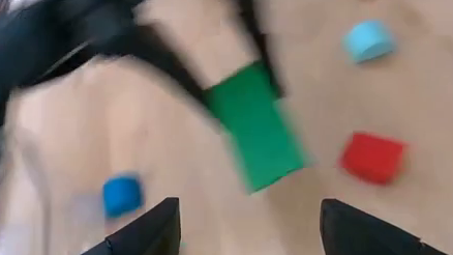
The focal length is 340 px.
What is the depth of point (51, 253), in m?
0.322
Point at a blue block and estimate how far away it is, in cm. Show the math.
Pixel: (122, 190)
Edge pixels: (103, 200), (141, 191)
Size in pixels = sqrt((141 - 103)**2 + (200 - 191)**2) = 39 px
True size ~ 3.5 cm
Depth = focal length * true size / size in pixels = 340 * 3.5 / 39 = 30.5 cm
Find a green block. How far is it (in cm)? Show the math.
Pixel: (269, 156)
Edge pixels: (231, 138), (284, 113)
Size in pixels = sqrt((284 - 231)**2 + (138 - 113)**2) = 59 px
True size ~ 2.9 cm
Depth = focal length * true size / size in pixels = 340 * 2.9 / 59 = 16.7 cm
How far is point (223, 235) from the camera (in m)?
0.271
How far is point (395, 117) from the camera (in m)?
0.267
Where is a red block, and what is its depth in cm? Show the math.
Pixel: (372, 151)
Edge pixels: (366, 179), (377, 137)
Size in pixels = sqrt((377 - 366)**2 + (179 - 137)**2) = 43 px
True size ~ 3.2 cm
Depth = focal length * true size / size in pixels = 340 * 3.2 / 43 = 25.3 cm
